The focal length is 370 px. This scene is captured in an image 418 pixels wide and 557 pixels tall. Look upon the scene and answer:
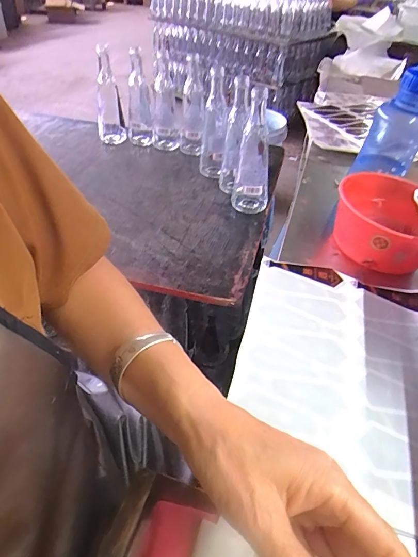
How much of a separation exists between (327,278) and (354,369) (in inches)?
5.73

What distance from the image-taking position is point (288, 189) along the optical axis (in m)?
1.99

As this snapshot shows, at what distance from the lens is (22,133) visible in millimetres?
235

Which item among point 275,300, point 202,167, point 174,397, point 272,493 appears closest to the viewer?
point 272,493

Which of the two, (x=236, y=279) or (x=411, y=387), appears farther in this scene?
(x=236, y=279)

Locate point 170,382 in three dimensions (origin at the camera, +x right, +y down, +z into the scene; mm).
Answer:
(-24, 63, 225)

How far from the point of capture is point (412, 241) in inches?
19.10

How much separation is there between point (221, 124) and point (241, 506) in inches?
26.89

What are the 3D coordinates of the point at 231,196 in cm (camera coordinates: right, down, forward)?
(4.5, -16.5, 74.1)

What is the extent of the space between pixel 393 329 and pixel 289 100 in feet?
7.77

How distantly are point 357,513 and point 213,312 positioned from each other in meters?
0.47

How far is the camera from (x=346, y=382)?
0.40 meters

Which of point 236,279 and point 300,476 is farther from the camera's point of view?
point 236,279

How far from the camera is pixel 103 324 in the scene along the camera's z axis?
28.4cm

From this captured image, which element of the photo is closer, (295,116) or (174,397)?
(174,397)

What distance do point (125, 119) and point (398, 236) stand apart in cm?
72.9

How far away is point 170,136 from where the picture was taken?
94.0 centimetres

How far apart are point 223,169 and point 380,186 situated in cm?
31.0

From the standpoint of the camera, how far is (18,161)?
0.23m

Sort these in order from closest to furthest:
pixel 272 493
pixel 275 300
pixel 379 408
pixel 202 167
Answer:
pixel 272 493 < pixel 379 408 < pixel 275 300 < pixel 202 167

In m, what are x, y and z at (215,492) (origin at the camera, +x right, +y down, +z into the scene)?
(0.003, 0.107, 0.184)

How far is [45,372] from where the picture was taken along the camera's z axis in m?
0.21

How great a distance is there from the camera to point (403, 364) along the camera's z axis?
0.43 metres
